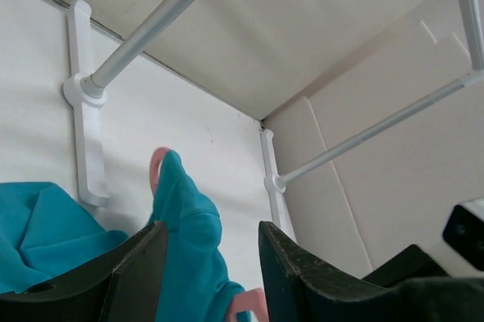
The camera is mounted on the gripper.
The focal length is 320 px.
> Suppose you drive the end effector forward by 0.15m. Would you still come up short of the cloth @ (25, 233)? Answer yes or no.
no
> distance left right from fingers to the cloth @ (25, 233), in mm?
For the cloth @ (25, 233): 195mm to the left.
